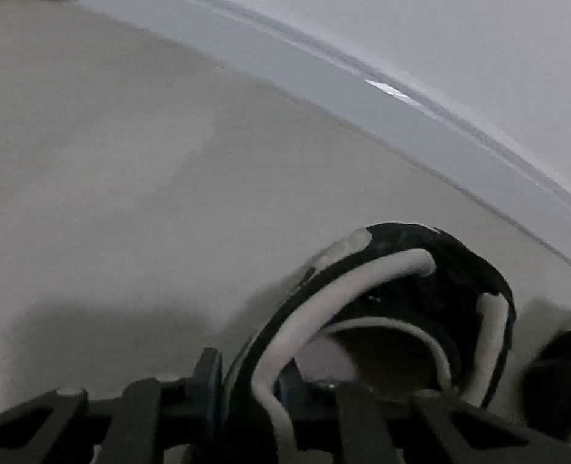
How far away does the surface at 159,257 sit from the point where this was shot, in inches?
Depth: 9.1 inches.
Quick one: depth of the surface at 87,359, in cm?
Its depth is about 17.6 centimetres.
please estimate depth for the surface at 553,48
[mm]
Around 334 millimetres.
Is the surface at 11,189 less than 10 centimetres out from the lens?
Nope
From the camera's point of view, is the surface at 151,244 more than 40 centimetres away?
Nope
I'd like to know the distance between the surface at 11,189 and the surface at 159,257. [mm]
Approximately 93 millimetres.
